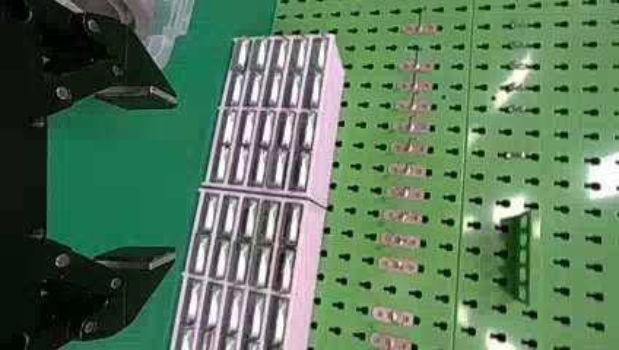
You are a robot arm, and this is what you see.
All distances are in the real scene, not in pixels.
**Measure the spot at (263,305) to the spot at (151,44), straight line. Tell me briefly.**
It comes to 16.6 inches.

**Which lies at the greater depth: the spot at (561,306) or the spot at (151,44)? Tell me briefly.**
The farther one is the spot at (561,306).

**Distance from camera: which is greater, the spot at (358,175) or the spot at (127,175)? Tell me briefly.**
The spot at (358,175) sits farther back.

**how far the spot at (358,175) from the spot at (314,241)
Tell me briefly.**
It's about 7.1 inches.

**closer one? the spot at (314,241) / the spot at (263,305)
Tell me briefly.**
The spot at (263,305) sits closer.

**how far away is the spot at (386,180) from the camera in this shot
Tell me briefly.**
Looks like 27.0 inches.

